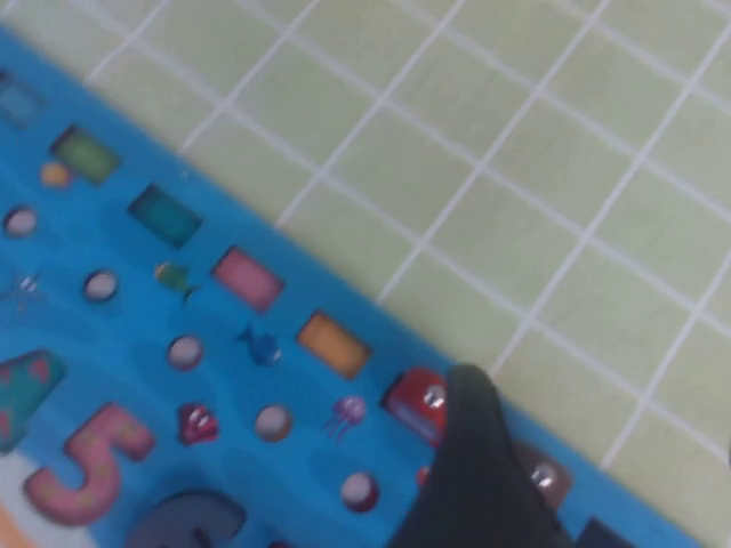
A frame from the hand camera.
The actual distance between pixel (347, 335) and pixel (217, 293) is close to 0.05 meters.
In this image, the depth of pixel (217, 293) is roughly 0.26 meters.
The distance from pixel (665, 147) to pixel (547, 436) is 0.13 meters.
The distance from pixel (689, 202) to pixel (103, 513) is 0.24 meters.
